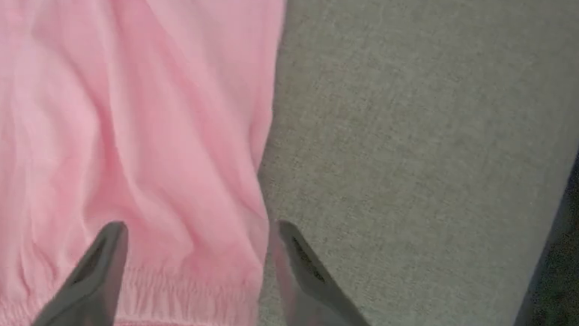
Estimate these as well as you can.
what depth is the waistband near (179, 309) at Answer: Approximately 146 mm.
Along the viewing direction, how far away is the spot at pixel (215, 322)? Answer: Approximately 145 mm.
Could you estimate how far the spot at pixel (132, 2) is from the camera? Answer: Approximately 171 mm.
